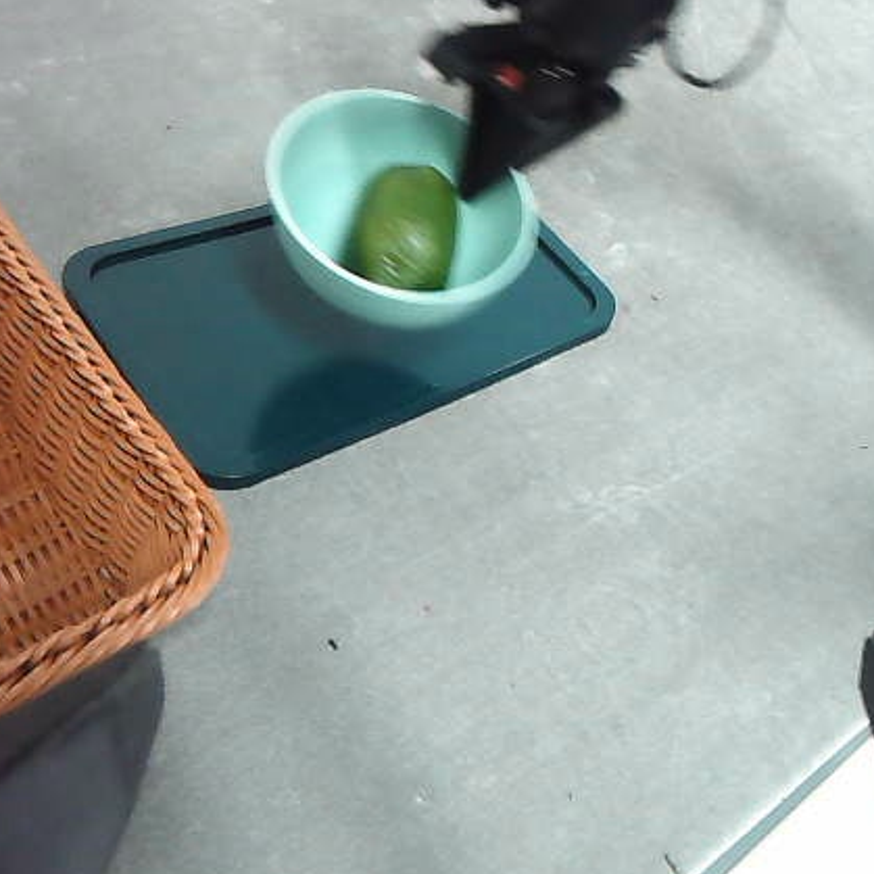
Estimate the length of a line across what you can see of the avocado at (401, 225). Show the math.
True size ≈ 5.2 cm
Edges: (353, 213), (454, 238)
Size in pixels = √((454 - 353)² + (238 - 213)²) = 104 px
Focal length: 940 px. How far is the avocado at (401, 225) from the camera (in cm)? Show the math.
Depth = focal length × true size / size in pixels = 940 × 5.2 / 104 = 47.0 cm
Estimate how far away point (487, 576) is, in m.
0.423
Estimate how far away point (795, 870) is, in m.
0.375
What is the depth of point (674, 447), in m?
0.498
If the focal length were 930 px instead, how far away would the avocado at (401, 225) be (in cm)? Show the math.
Depth = focal length × true size / size in pixels = 930 × 5.2 / 104 = 46.5 cm
